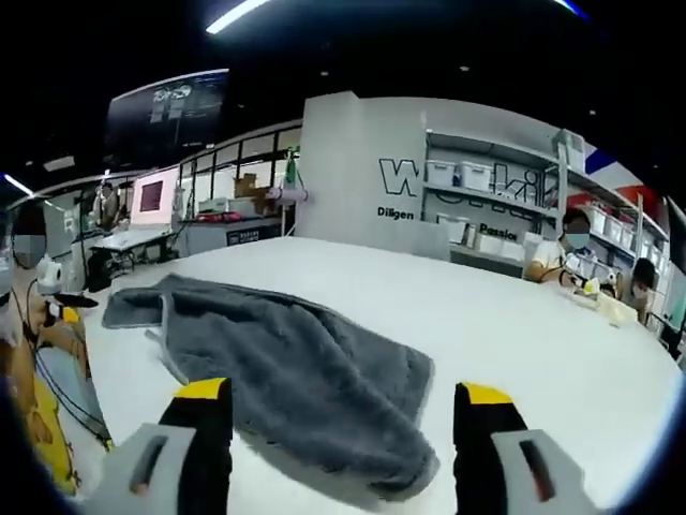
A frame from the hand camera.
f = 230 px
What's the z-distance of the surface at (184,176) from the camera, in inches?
~180.9in
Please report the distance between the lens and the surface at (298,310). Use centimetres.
~41.1cm
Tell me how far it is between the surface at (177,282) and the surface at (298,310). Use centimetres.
~37.5cm
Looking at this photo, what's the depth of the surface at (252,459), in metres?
~0.149m
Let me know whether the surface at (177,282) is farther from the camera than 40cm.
yes
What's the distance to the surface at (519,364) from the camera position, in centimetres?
~29.5cm
